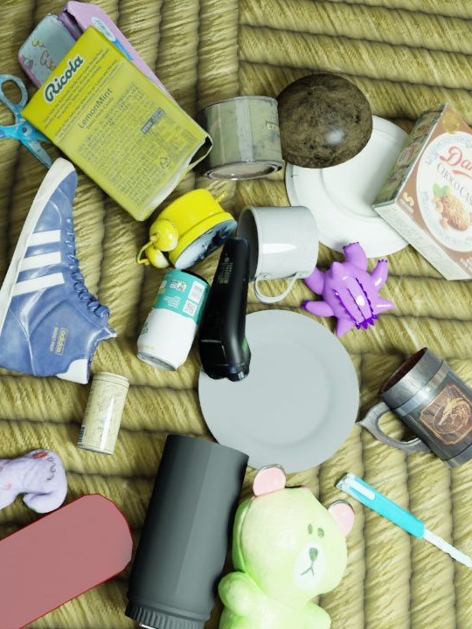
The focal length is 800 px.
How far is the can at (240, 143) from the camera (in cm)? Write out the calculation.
Edges: (197, 121), (278, 121)
Real span across the view ≈ 9.0 cm
Apparent span = 278 - 197 = 81 px
Distance = focal length · real span / apparent span = 800 · 9.0 / 81 = 88.9 cm
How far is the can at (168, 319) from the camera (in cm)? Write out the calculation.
Edges: (191, 273), (155, 367)
Real span across the view ≈ 10.7 cm
Apparent span = √((191 - 155)² + (367 - 273)²) = 101 px
Distance = focal length · real span / apparent span = 800 · 10.7 / 101 = 84.8 cm
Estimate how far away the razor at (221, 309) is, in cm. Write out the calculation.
Edges: (232, 238), (232, 381)
Real span across the view ≈ 15.1 cm
Apparent span = 381 - 238 = 143 px
Distance = focal length · real span / apparent span = 800 · 15.1 / 143 = 84.5 cm
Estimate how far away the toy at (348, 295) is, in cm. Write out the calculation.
Edges: (318, 316), (386, 259)
Real span across the view ≈ 9.7 cm
Apparent span = √((386 - 318)² + (316 - 259)²) = 89 px
Distance = focal length · real span / apparent span = 800 · 9.7 / 89 = 87.2 cm
